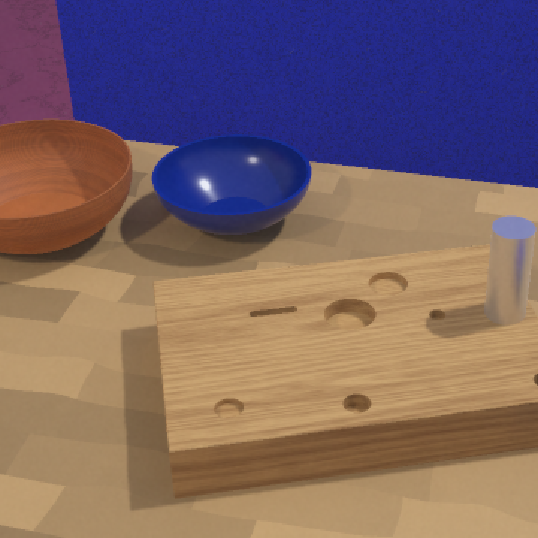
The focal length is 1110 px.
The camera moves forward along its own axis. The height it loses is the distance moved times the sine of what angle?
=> 35 deg
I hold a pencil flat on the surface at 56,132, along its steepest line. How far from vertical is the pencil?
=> 6 deg
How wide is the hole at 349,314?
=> 1in
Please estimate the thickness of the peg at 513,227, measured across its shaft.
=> 1in
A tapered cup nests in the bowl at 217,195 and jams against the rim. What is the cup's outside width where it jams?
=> 4in
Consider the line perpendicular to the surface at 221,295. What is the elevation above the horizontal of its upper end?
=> 90 deg
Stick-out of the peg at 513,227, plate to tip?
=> 2in
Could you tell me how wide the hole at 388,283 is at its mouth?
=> 1in
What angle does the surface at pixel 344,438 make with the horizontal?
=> 90 deg
